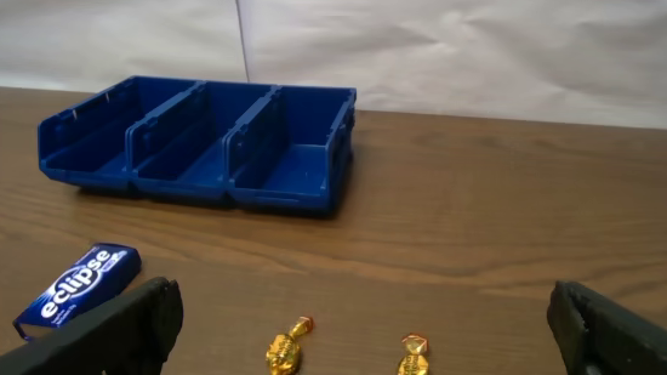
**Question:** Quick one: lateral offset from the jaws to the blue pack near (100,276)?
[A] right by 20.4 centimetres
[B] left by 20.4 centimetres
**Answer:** [B] left by 20.4 centimetres

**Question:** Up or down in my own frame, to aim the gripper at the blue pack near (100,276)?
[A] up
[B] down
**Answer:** [B] down

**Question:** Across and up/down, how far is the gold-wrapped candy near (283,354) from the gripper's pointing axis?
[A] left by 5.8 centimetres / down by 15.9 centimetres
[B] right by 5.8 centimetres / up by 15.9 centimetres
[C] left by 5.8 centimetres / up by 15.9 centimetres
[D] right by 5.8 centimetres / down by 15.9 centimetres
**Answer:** [A] left by 5.8 centimetres / down by 15.9 centimetres

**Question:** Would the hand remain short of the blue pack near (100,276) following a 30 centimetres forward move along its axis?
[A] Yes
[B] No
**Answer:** [B] No

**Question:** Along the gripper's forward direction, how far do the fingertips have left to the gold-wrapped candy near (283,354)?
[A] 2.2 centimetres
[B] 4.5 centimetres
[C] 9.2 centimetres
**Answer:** [C] 9.2 centimetres

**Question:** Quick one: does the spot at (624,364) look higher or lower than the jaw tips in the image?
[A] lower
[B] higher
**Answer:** [A] lower

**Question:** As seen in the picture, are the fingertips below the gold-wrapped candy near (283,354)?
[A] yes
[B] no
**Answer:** [B] no

